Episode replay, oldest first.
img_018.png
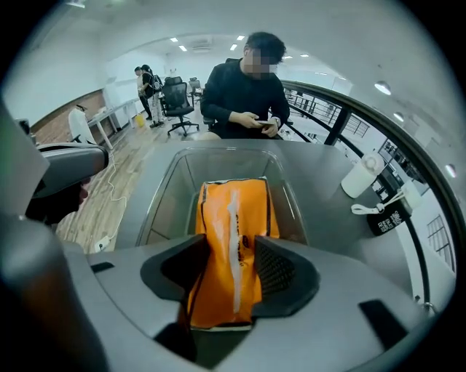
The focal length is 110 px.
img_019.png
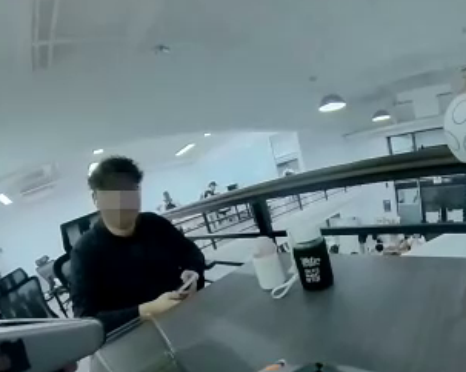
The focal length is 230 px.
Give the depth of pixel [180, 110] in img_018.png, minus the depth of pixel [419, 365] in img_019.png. 1590mm
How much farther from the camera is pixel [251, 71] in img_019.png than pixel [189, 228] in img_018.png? 3789mm
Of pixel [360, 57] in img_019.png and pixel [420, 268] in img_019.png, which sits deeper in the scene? pixel [360, 57] in img_019.png
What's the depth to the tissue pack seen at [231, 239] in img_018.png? approx. 89mm
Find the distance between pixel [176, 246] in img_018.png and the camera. approx. 62mm
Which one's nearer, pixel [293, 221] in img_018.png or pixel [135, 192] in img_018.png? pixel [293, 221] in img_018.png
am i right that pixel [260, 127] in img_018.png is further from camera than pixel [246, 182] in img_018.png yes
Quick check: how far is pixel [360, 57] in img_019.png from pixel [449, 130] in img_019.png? approx. 4638mm
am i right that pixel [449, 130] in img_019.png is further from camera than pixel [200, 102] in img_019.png no
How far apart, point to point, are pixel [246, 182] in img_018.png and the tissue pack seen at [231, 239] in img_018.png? approx. 71mm
